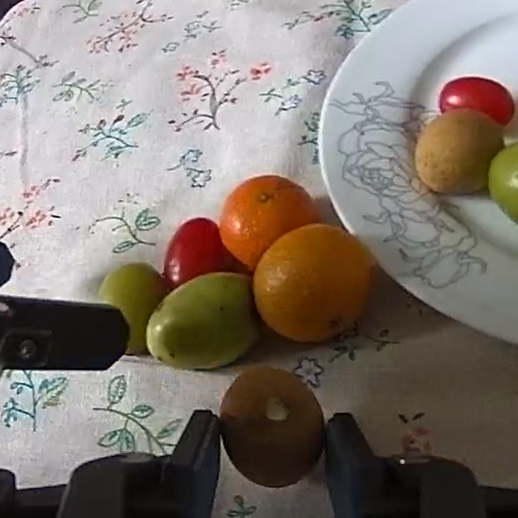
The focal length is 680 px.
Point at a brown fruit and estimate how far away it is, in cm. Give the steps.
Location: (274, 431)
Edge pixels: (266, 487), (275, 368)
Size in pixels = sqrt((275 - 266)^2 + (487 - 368)^2) = 119 px
Actual size: about 2.7 cm
Depth = focal length * actual size / size in pixels = 680 * 2.7 / 119 = 15.4 cm
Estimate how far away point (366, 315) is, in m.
0.202
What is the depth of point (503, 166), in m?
0.189
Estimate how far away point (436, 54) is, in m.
0.256
